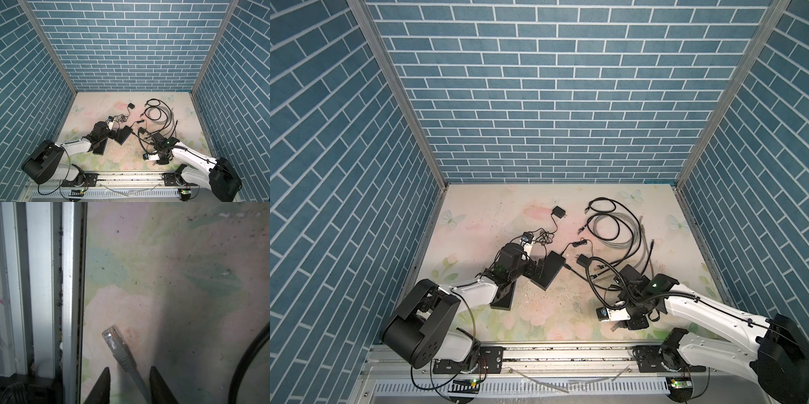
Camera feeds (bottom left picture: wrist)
the aluminium rail @ (66,289)–the surface at (130,324) distance: 6.5 cm
camera range to the aluminium rail @ (66,289): 10.0 cm
the surface at (217,340) depth estimate: 11.3 cm
measured depth of the surface at (170,314): 10.8 cm
the surface at (236,235) z-depth: 9.8 cm
the surface at (165,261) depth: 10.0 cm
distance from camera to the surface at (130,324): 10.8 cm
estimated depth of the surface at (193,379): 12.0 cm
